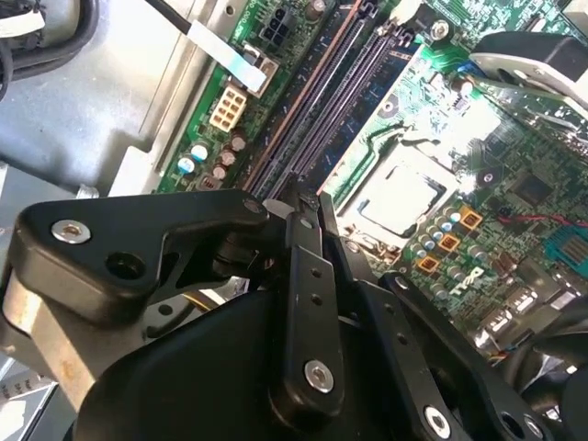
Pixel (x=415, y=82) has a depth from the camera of eighteen centimetres.
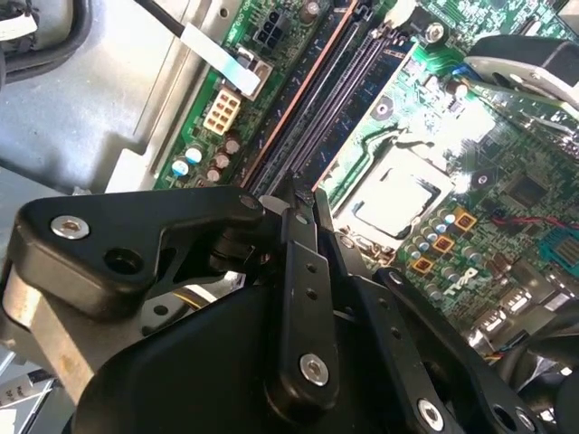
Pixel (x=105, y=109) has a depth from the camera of eighteen centimetres.
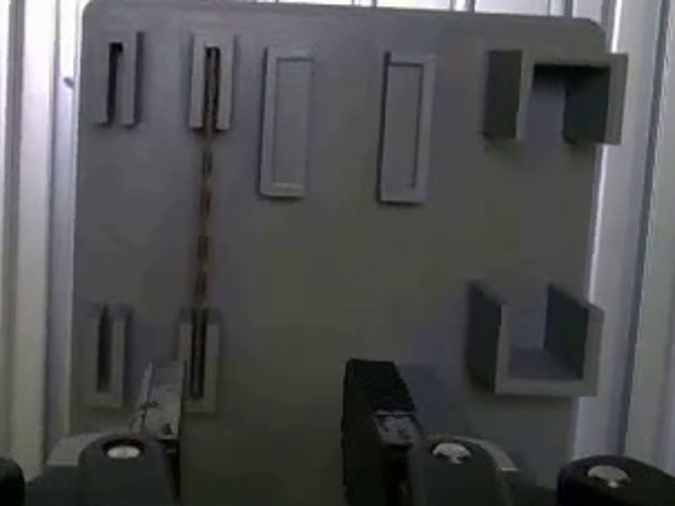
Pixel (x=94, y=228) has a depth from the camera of thirty-four centimetres.
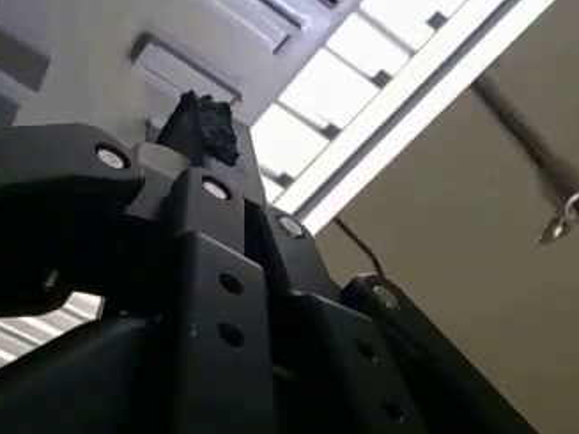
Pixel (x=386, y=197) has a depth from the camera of one hundred forty centimetres.
